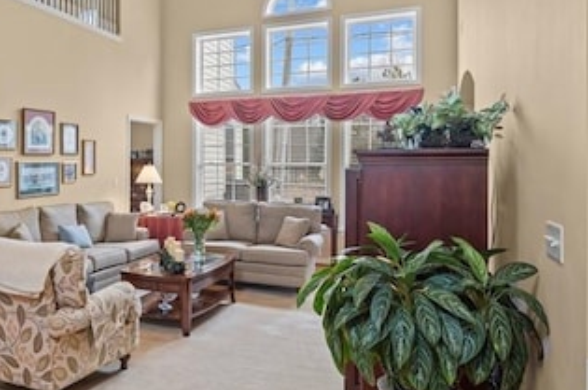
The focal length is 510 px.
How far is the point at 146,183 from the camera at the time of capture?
25.6 feet

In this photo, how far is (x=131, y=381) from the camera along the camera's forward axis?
11.4 feet

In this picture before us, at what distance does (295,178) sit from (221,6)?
3.04 meters

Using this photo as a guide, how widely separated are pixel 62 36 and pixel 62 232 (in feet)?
8.19

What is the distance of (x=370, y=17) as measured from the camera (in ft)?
25.3

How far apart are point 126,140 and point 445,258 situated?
5.93 metres

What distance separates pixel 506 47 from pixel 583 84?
5.19 ft

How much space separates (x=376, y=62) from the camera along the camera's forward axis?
7815 millimetres

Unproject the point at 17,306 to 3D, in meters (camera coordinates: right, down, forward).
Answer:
(-1.65, 0.68, 2.85)

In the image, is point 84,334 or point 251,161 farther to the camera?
point 251,161

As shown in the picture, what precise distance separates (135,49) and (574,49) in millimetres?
6816

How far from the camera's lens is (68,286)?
290cm

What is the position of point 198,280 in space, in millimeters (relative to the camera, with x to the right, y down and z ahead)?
(-906, 786, 4745)

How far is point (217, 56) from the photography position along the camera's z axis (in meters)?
8.33

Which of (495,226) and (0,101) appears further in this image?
(0,101)

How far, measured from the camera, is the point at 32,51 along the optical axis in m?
5.41

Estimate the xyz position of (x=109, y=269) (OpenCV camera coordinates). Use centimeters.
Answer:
(-205, 83, 545)

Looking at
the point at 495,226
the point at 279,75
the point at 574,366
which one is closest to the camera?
the point at 574,366

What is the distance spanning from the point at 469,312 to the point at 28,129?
4.96m

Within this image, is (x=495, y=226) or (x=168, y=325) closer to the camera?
(x=495, y=226)

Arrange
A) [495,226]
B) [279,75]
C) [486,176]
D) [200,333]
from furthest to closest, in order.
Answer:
[279,75] > [200,333] > [495,226] > [486,176]

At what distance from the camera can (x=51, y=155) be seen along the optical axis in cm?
584

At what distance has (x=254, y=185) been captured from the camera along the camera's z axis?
26.5 feet
